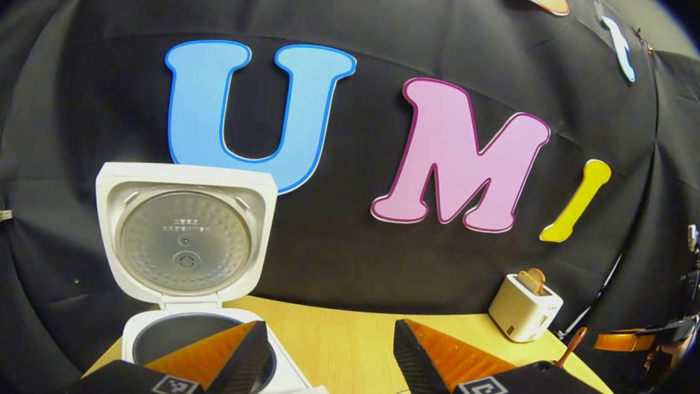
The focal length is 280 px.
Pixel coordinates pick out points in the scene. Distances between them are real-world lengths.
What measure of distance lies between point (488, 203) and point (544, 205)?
0.187 metres

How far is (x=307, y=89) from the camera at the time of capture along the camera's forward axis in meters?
0.407

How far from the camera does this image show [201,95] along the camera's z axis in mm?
387

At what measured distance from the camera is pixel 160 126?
39.9 cm

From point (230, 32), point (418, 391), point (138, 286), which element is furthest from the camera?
point (230, 32)

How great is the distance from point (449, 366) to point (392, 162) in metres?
0.419

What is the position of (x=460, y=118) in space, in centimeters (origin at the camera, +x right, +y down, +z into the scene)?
(20.0, -16.1, 44.6)

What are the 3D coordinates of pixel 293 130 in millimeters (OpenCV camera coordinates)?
(-93, -126, 433)

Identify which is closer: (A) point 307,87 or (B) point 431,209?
(A) point 307,87

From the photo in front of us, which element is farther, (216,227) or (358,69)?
(358,69)

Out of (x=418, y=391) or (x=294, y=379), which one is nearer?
(x=418, y=391)

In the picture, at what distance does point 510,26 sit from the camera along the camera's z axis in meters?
0.379

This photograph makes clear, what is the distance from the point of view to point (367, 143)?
45.8cm

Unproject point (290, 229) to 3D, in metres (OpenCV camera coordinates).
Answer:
(-0.115, 0.073, 0.519)

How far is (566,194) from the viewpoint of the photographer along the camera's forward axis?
0.536 meters

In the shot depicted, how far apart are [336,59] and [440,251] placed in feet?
1.613

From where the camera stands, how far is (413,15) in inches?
14.63

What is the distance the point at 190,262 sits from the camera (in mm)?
344

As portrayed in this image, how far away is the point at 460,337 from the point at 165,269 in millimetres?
746

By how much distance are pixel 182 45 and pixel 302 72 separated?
238 millimetres

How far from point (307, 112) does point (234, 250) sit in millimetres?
273

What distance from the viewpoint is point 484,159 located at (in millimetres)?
483

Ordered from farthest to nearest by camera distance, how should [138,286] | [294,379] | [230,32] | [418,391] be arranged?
1. [230,32]
2. [138,286]
3. [294,379]
4. [418,391]
